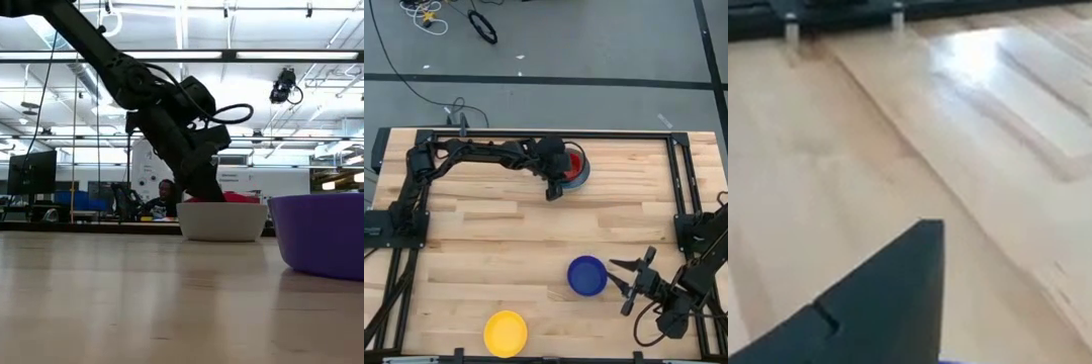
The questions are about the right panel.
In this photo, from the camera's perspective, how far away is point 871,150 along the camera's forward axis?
18.78 inches

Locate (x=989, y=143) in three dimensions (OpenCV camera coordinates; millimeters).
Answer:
(58, -27, 483)

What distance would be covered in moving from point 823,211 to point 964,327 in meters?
0.124

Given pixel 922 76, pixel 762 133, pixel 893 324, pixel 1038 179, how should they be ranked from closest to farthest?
pixel 893 324 → pixel 1038 179 → pixel 762 133 → pixel 922 76

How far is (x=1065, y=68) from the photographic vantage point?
0.602m

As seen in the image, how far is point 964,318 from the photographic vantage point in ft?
1.110

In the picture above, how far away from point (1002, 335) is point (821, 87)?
0.303 m

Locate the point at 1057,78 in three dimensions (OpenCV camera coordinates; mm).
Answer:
(130, -91, 584)

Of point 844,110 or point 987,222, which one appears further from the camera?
point 844,110

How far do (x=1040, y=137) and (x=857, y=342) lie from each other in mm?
439

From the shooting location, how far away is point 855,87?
56.5cm

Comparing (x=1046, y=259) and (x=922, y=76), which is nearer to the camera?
(x=1046, y=259)

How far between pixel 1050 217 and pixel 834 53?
0.301 meters

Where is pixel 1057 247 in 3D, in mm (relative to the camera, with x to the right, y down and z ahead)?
(85, 37, 385)

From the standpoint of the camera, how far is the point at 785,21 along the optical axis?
64.6 centimetres

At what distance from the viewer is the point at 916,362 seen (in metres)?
0.083

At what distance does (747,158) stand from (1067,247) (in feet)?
0.717

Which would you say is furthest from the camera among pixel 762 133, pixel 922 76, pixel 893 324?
pixel 922 76

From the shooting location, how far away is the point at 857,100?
0.542 m

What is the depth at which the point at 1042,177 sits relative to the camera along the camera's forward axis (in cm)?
44.5

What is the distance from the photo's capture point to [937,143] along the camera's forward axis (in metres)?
0.483

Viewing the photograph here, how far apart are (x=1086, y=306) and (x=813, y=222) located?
0.162m
